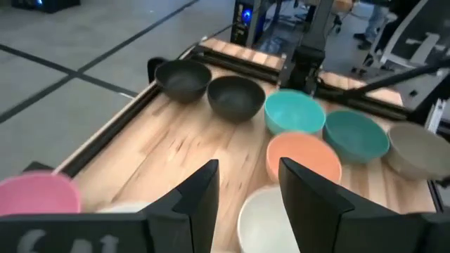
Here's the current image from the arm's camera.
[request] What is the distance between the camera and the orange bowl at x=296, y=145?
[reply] 510 mm.
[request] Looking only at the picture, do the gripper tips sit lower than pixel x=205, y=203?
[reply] No.
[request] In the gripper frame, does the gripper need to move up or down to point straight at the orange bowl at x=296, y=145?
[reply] Down.
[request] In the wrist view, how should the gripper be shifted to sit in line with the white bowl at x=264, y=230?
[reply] 57 mm to the right; 258 mm down.
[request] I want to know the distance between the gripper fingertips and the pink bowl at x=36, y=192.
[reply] 410 mm.
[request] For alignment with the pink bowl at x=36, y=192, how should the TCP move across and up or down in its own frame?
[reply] 315 mm to the left; 164 mm down.
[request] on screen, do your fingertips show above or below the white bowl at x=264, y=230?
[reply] Above.
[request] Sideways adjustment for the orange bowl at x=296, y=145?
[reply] 143 mm to the right.
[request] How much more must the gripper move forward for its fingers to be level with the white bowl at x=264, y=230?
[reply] 226 mm.
